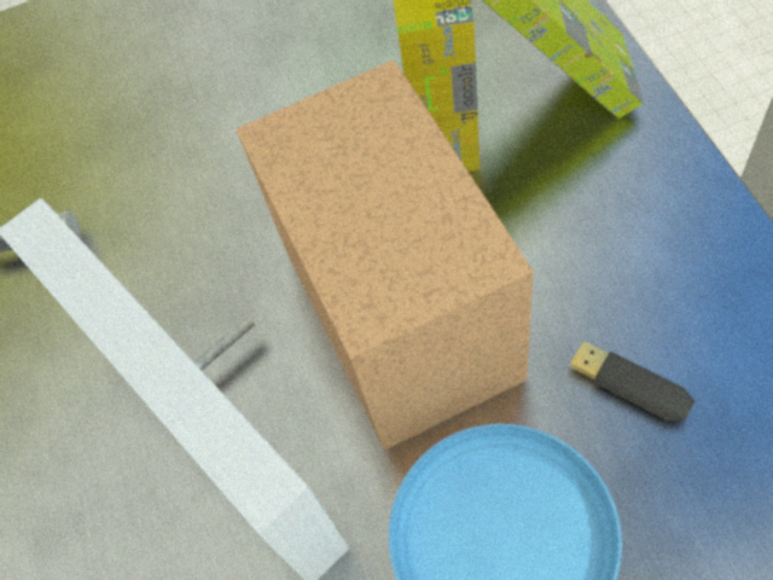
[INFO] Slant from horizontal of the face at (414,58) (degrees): 90°
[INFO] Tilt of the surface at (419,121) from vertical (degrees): 90°
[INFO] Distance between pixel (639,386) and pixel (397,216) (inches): 5 in
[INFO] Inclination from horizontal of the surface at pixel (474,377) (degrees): 90°
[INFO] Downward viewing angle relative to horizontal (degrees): 61°
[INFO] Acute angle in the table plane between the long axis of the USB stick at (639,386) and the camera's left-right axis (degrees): 33°
